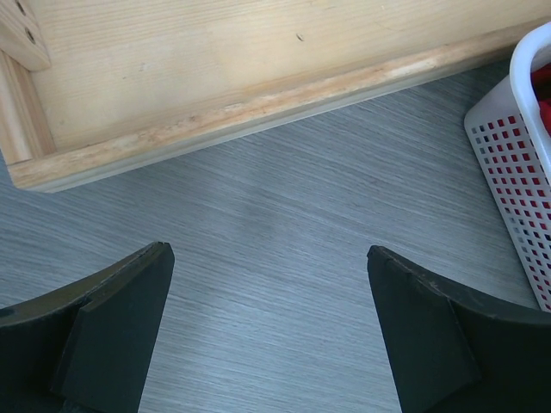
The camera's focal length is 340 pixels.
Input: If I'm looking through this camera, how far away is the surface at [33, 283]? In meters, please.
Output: about 0.264 metres
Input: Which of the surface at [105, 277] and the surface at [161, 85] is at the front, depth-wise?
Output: the surface at [105, 277]
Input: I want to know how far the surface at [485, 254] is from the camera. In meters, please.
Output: about 0.338 metres
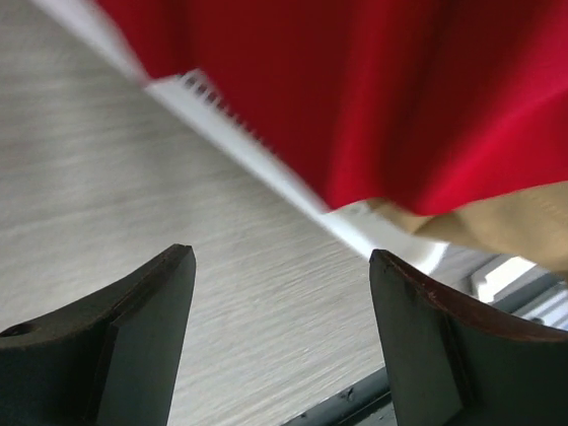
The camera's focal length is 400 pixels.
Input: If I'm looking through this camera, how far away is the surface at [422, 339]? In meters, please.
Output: about 0.092 metres
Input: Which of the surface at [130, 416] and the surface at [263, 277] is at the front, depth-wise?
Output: the surface at [130, 416]
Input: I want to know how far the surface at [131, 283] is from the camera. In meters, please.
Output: about 0.104 metres
